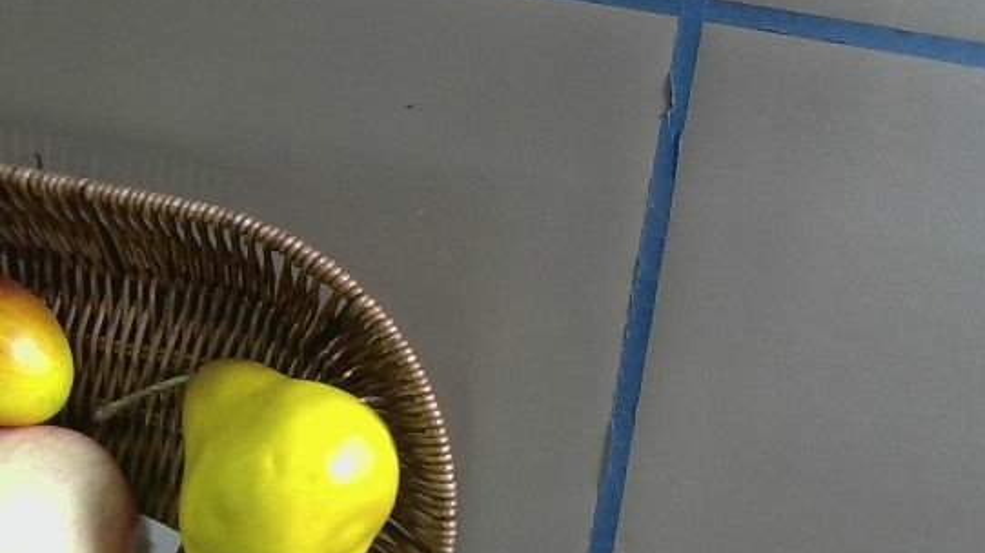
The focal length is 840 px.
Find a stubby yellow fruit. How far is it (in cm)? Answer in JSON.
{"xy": [33, 346], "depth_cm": 30.3}
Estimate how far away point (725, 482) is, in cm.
35.6
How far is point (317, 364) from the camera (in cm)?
34.3
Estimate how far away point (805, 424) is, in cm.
35.5
